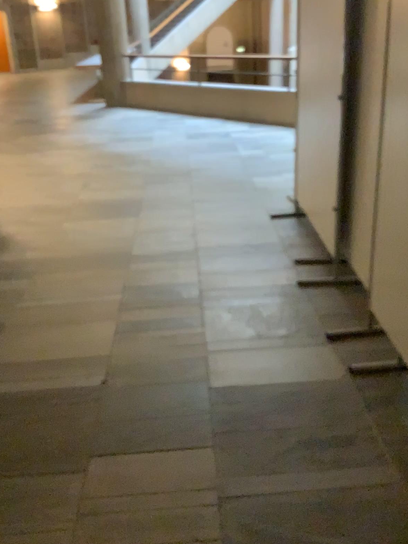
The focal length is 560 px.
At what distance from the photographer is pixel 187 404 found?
2.34m

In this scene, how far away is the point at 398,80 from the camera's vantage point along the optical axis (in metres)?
2.09

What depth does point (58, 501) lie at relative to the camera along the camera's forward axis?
191 cm

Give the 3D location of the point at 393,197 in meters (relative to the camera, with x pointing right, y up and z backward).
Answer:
(0.76, 0.30, -2.24)

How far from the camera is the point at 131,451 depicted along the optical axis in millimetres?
2100

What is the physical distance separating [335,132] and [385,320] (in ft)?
3.61

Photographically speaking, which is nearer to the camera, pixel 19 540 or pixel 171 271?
pixel 19 540

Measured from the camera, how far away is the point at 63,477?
2004 millimetres

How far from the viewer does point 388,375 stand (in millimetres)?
2420

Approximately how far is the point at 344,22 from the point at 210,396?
1919 mm

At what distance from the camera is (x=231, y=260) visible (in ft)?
12.0

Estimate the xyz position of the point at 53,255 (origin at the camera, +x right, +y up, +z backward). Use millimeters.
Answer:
(-1034, 115, -3882)

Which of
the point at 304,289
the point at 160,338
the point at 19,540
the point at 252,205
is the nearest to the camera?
the point at 19,540

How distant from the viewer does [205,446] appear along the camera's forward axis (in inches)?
82.8

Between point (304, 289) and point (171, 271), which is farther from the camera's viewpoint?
point (171, 271)

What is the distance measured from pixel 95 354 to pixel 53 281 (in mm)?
942

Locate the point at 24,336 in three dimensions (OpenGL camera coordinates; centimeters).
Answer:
(-92, -33, -291)

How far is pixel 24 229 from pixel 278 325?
2402 millimetres

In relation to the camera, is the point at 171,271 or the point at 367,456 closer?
the point at 367,456

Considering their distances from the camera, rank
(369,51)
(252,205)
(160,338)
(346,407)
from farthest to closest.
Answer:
(252,205) → (160,338) → (369,51) → (346,407)

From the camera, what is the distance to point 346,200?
10.1 ft

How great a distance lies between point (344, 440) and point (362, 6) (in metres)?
1.95

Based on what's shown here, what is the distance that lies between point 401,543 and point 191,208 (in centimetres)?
331
